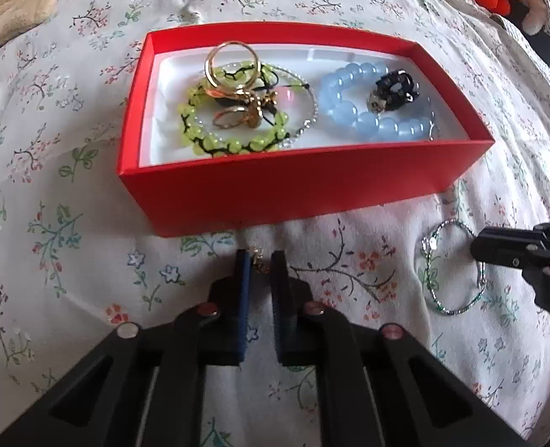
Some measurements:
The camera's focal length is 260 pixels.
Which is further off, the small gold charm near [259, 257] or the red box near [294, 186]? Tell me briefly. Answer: The farther one is the small gold charm.
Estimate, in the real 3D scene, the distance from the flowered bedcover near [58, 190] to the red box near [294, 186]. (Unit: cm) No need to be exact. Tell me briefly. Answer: About 13 centimeters, straight-line.
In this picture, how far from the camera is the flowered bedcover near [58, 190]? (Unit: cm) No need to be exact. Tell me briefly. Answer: The camera is 11 centimeters from the flowered bedcover near [58, 190].
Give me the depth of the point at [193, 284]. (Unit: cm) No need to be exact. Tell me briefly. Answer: It's 11 centimeters away.
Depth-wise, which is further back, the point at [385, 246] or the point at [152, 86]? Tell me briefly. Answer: I think the point at [385, 246].
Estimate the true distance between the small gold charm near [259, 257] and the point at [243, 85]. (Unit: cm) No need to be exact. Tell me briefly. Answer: roughly 8 centimeters
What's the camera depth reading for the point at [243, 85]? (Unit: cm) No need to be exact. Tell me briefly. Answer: About 11 centimeters from the camera.
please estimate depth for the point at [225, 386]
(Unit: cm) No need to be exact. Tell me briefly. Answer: Maybe 10 centimeters.
